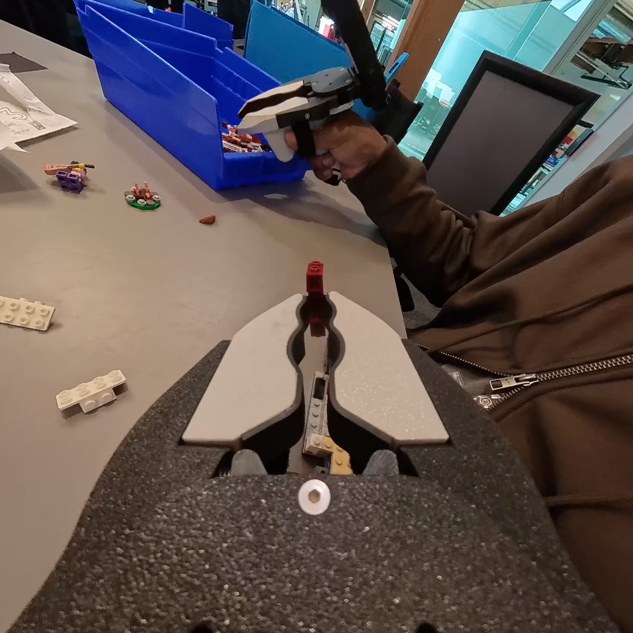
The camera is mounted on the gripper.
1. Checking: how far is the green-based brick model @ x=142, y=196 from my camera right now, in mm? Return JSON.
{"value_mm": 285}
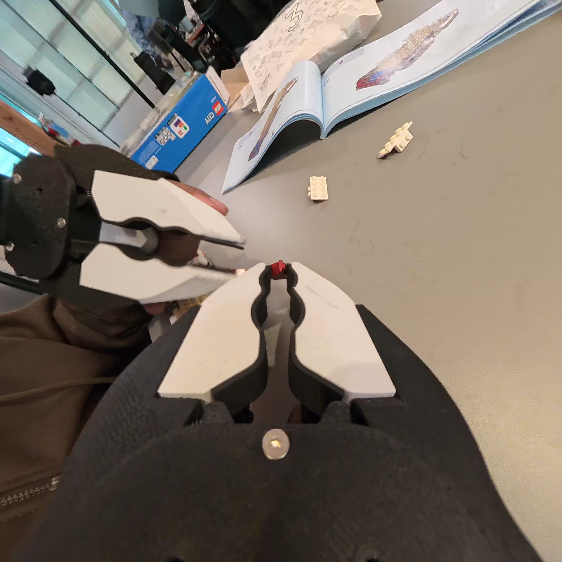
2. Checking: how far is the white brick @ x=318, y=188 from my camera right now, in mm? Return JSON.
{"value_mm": 230}
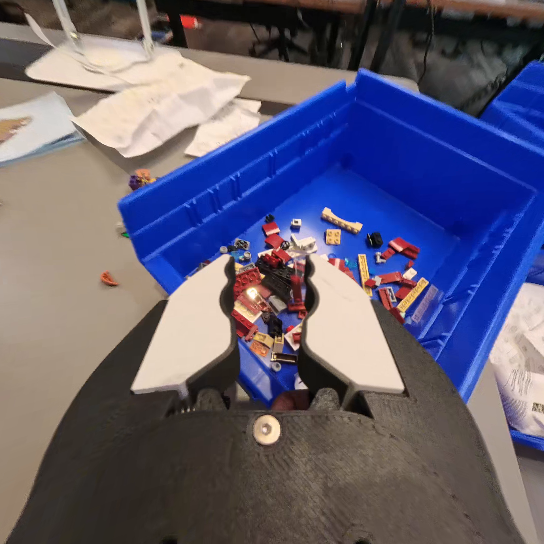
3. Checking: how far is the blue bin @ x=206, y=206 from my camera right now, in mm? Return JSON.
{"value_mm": 199}
